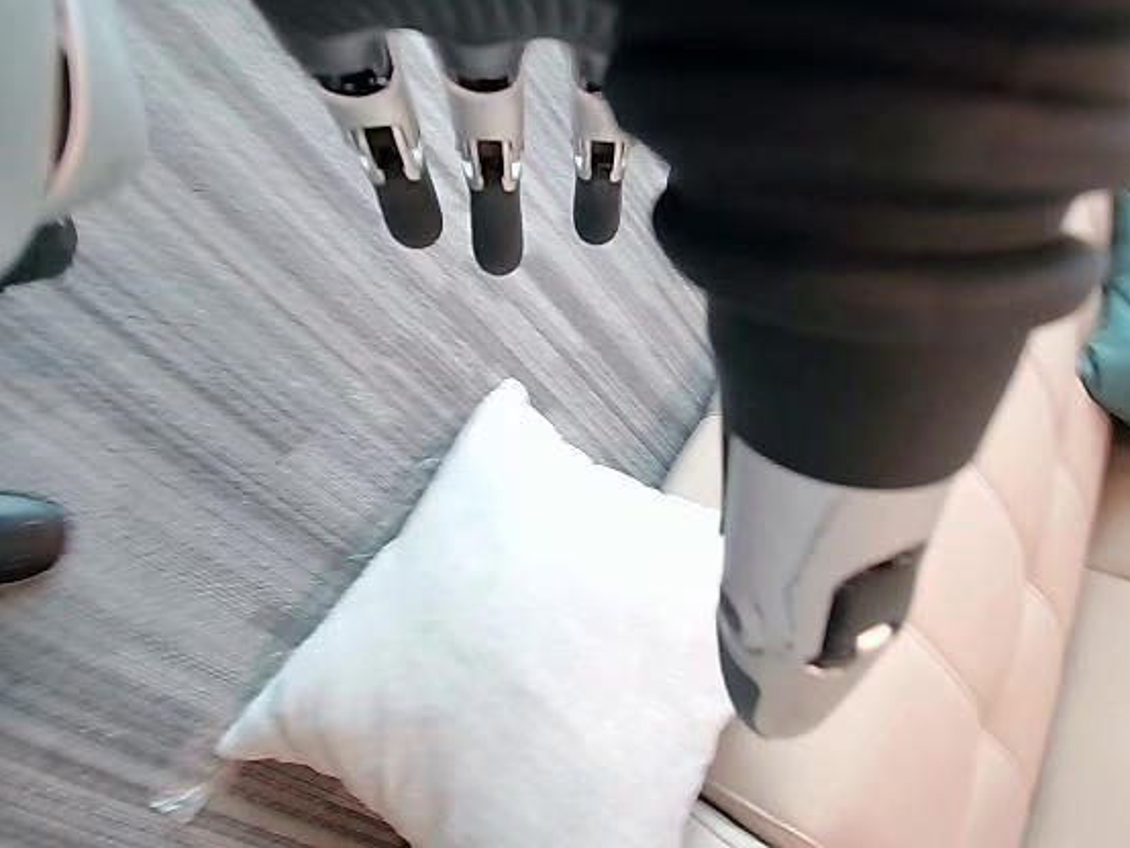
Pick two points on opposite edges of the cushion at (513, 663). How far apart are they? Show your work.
Actual span ~ 33.2 cm
Edges: (368, 568), (699, 784)
Apparent span = sqrt((699 - 368)**2 + (784 - 568)**2) = 395 px
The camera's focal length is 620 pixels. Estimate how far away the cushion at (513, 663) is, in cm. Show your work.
Depth = focal length * actual span / apparent span = 620 * 33.2 / 395 = 52.1 cm
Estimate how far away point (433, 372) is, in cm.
66.9
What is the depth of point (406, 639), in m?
0.513
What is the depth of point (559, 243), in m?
0.776
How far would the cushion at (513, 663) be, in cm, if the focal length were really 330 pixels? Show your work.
Depth = focal length * actual span / apparent span = 330 * 33.2 / 395 = 27.7 cm
